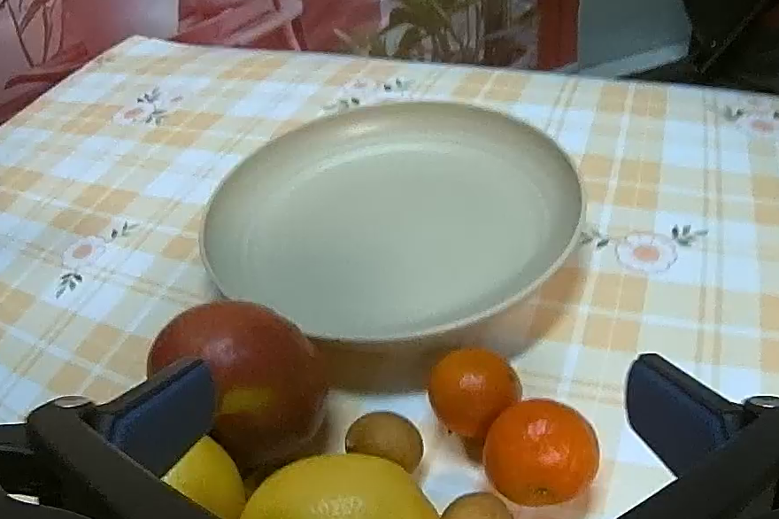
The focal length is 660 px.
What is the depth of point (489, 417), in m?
0.242
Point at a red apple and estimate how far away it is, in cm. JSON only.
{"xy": [243, 372], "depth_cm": 22.7}
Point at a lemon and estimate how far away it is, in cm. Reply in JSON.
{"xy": [338, 505], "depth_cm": 19.1}
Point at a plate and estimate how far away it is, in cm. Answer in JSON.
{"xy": [394, 221], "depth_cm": 37.0}
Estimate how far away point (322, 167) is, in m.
0.413
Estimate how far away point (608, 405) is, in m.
0.266
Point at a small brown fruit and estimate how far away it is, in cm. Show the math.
Position in the image: (385, 438)
Edges: (350, 426), (424, 451)
Apparent size = √((424 - 350)² + (451 - 426)²) = 78 px
Physical size ≈ 3.0 cm
Distance = focal length · physical size / apparent size = 660 · 3.0 / 78 = 25.4 cm
